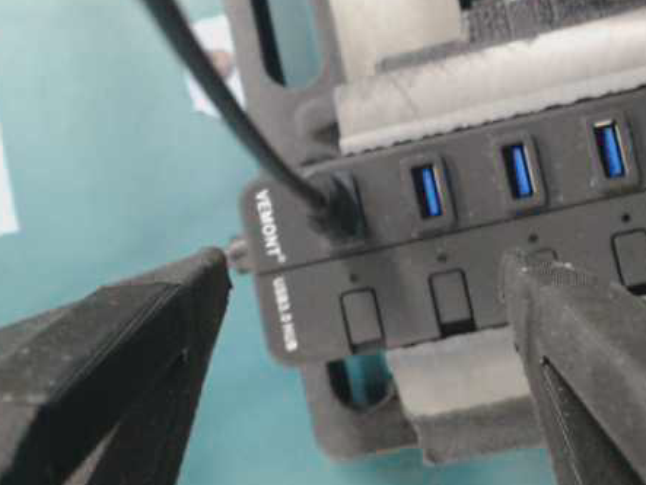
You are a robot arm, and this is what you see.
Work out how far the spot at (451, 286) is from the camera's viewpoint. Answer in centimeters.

about 21.4 cm

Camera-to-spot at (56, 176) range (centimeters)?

about 29.4 cm

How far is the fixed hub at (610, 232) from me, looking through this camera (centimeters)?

about 20.8 cm

